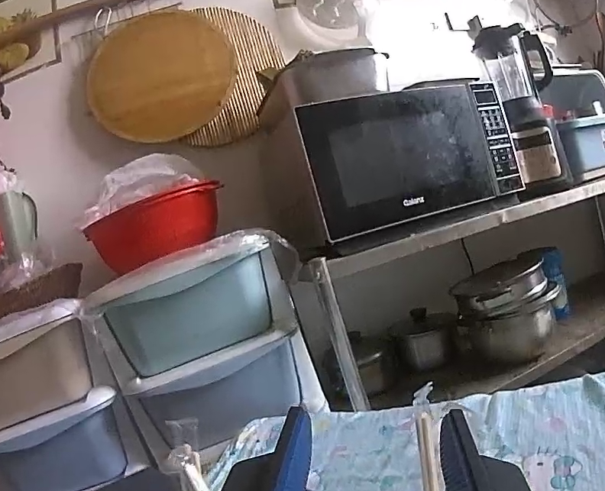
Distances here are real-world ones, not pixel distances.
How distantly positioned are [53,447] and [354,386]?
57.1cm

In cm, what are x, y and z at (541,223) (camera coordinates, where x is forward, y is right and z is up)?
(138.6, 76.7, 8.9)

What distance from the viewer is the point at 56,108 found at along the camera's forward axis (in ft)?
3.40

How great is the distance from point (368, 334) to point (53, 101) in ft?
3.35

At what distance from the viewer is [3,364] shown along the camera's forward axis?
695 mm

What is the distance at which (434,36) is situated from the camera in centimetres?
132.5

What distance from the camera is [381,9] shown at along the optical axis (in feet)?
4.01

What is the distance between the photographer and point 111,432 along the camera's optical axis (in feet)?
2.52

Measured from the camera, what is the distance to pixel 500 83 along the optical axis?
100.6 centimetres

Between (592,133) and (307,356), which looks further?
(592,133)

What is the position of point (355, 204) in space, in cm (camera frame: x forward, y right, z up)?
(84.0, 9.4, 7.5)

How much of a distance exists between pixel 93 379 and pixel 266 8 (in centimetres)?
102.0

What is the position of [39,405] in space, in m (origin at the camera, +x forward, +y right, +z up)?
(0.727, -0.493, -0.267)

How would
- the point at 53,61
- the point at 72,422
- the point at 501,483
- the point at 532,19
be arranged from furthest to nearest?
1. the point at 532,19
2. the point at 53,61
3. the point at 72,422
4. the point at 501,483

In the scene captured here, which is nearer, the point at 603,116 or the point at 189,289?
the point at 189,289

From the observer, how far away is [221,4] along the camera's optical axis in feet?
3.81

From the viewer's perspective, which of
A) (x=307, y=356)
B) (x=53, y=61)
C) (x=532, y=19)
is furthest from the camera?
(x=532, y=19)

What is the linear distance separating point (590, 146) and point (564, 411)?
0.90 m

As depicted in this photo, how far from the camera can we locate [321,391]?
86.9 cm

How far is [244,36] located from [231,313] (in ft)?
2.47

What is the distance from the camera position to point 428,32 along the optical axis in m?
1.32

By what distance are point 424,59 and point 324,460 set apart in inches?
46.36

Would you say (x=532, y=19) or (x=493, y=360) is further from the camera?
(x=532, y=19)
